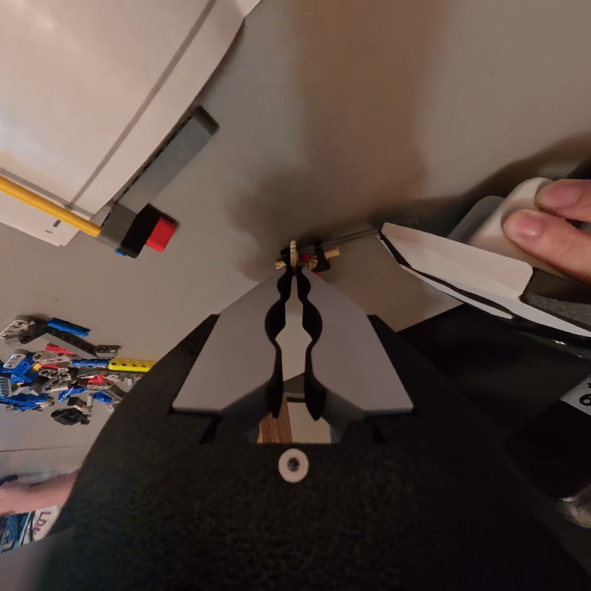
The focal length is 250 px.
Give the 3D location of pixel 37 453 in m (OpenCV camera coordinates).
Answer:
(-0.517, 0.316, 0.497)

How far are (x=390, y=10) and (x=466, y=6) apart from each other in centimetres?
2.5

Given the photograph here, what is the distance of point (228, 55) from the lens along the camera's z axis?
0.254 ft

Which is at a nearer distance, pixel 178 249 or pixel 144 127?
pixel 144 127

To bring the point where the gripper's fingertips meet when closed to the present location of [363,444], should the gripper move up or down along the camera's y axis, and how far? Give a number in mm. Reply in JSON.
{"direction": "down", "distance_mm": 49}

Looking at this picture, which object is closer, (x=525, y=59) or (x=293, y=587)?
(x=293, y=587)

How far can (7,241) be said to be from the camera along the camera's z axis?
11.6cm

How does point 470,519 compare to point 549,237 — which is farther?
point 549,237

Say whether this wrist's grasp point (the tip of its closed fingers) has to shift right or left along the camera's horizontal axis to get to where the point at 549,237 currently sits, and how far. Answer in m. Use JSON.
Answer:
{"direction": "right", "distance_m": 0.106}

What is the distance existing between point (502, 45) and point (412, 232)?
0.068 meters

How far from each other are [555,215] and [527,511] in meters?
0.186

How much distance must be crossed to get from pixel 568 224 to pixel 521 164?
0.045 metres

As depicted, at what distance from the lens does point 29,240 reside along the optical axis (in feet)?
0.385

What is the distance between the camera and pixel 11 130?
0.070 metres

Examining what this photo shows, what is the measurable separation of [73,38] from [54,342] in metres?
0.196

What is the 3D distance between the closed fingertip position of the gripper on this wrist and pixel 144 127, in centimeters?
9.8

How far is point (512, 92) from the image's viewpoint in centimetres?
9.9

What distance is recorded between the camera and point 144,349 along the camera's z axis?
0.222m

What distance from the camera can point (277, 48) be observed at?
0.078 m

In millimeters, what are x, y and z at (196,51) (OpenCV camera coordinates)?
(-26, -64, 65)

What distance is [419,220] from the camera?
149 millimetres

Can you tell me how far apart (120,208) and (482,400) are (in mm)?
341

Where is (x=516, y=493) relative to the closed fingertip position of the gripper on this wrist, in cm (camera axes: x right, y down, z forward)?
(4.4, 5.4, -10.3)

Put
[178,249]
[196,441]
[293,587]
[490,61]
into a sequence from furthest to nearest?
[178,249] > [490,61] > [196,441] > [293,587]

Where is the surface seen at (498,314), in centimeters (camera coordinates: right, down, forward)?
(12.7, 1.2, 15.4)

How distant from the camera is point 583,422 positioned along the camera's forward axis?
0.455ft

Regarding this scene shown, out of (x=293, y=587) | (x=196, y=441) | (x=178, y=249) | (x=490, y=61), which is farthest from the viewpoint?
(x=178, y=249)
